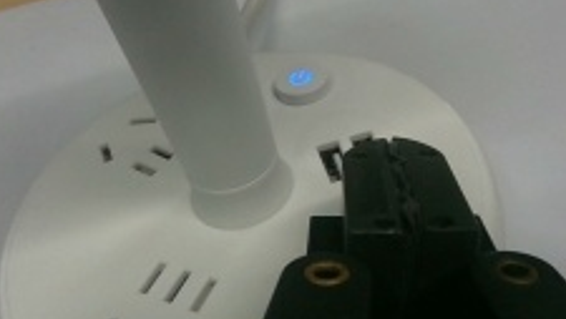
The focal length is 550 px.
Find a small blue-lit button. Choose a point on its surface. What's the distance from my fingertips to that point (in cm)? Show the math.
Where the fingertips would meet: pixel (383, 204), depth ≈ 11.4 cm
Small blue-lit button: pixel (303, 84), depth ≈ 15.1 cm
Ahead = object depth - fingertip depth = 15.1 - 11.4 = 3.7 cm
Right of the fingertips ≈ -1.9 cm
Down from the fingertips ≈ -3.1 cm
Total distance = sqrt(ahead^2 + right^2 + down^2) = sqrt(3.7^2 + (-1.9)^2 + (-3.1)^2) = 5.2 cm
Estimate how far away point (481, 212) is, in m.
0.101
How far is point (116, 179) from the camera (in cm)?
13.7
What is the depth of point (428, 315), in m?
0.080
